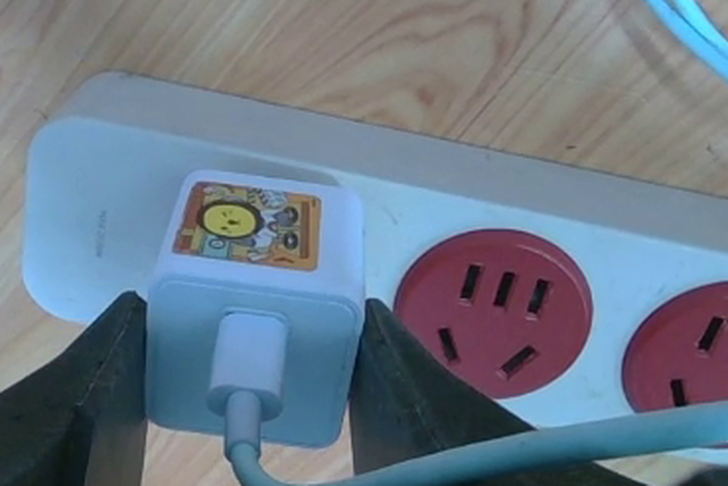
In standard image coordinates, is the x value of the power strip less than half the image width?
yes
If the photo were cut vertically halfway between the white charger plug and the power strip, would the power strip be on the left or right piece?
left
